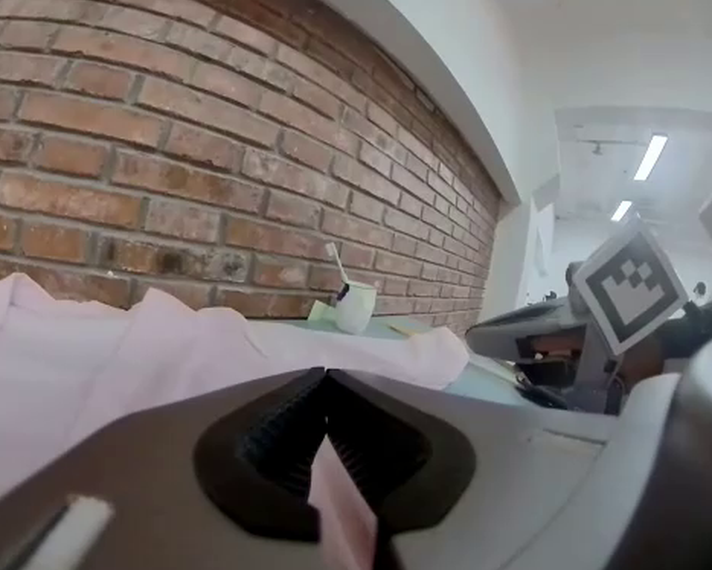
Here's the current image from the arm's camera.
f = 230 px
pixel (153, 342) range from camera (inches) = 7.3
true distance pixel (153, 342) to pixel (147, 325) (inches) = 1.4
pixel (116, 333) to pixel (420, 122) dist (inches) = 32.9
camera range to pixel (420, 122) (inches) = 23.4
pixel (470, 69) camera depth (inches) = 19.6
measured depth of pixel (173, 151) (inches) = 9.0
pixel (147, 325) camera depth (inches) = 7.9
